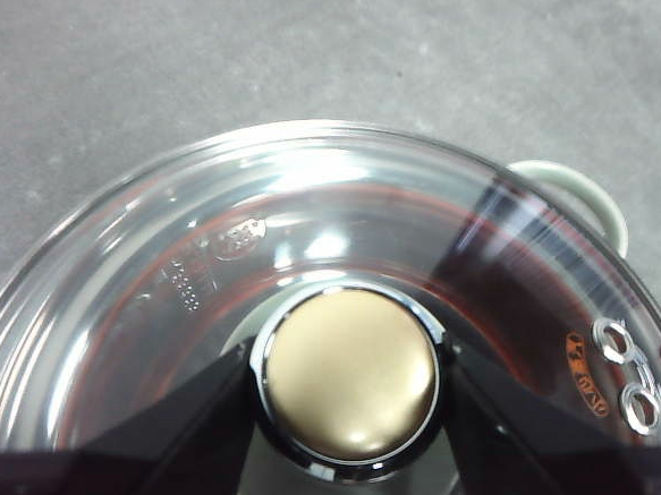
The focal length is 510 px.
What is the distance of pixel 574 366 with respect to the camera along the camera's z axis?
19.7cm

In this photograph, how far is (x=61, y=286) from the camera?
18.6 centimetres

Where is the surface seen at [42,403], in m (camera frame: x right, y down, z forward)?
(-0.097, 0.053, 0.177)

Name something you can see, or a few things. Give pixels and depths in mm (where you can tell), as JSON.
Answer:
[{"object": "glass lid", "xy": [205, 259]}, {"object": "pale green pot handle", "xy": [578, 196], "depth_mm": 247}, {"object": "grey table", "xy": [319, 54], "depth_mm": 447}, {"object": "round knob", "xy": [350, 374], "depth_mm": 109}]

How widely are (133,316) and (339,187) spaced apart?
9.5 cm

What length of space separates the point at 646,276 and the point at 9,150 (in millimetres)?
469

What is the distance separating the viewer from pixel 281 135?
0.716 ft

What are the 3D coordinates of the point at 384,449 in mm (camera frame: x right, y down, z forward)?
(11, 40, 102)

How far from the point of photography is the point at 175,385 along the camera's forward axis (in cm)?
20.1

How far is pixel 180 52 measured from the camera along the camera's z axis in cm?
44.0

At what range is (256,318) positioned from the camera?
16.0cm

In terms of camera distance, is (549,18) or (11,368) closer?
(11,368)

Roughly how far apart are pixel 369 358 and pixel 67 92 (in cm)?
40.2

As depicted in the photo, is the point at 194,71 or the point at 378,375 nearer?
the point at 378,375

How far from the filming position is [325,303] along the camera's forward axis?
11.7 cm

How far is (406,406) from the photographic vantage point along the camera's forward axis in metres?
0.106

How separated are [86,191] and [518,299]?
30.2cm

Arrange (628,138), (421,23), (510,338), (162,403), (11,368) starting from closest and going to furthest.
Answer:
(162,403) → (11,368) → (510,338) → (628,138) → (421,23)
